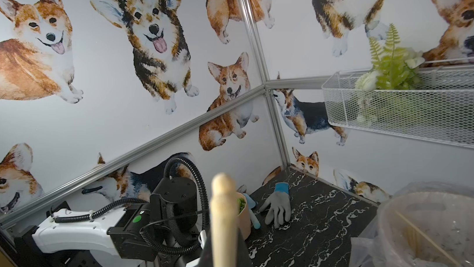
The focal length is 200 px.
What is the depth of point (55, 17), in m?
0.568
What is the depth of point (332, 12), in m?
0.574
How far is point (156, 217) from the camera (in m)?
0.307
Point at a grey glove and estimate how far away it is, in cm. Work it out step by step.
Location: (279, 199)
Opposite edges: (273, 191), (276, 228)
Span in pixels = √((276 − 273)² + (228 − 191)²) = 37 px
Actual span ≈ 15.0 cm
Depth = focal length × actual span / span in pixels = 200 × 15.0 / 37 = 81.1 cm
